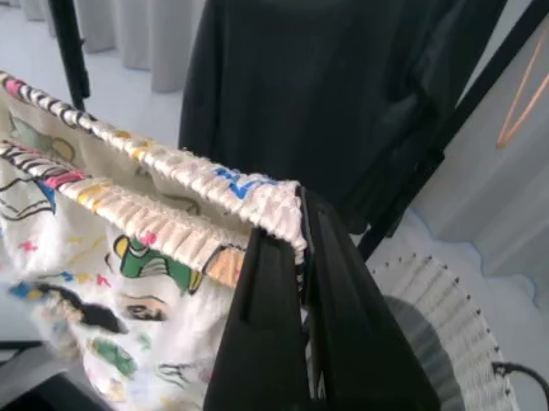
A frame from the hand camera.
**Question:** Tell me the distance from the camera to the spot at pixel (464,151).
**Answer:** 4.0 feet

**Question:** Looking at this photo, what's the depth of the spot at pixel (134,23)?
**Answer:** 5.0 feet

**Question:** Can you tell me whether the spot at pixel (403,293) or the spot at pixel (449,204) is closer to the camera?
**Answer:** The spot at pixel (403,293)

**Question:** So how far away from us is the spot at pixel (501,187) in this picture?
**Answer:** 4.0 feet

**Question:** Length of the straight line joining the spot at pixel (449,204) and the spot at pixel (189,12)?
**Answer:** 3.6 feet

**Question:** Along the viewing direction, how far away is the spot at pixel (464,308)?
**Answer:** 2.7 feet

